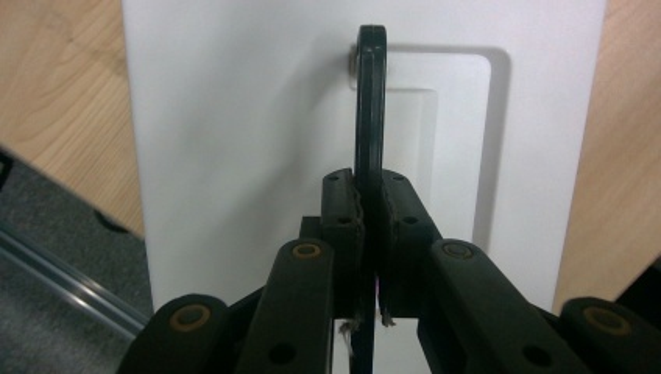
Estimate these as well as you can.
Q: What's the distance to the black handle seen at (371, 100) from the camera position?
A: The black handle seen at (371, 100) sits about 9.2 cm away.
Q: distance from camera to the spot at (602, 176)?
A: Roughly 19.7 cm from the viewpoint.
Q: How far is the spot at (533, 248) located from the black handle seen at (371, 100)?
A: I get 15.1 cm.
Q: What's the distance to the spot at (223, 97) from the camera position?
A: 16.7 cm from the camera.
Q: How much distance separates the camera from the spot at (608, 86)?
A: Around 18.8 cm.
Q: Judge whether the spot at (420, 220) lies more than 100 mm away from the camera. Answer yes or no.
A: No.
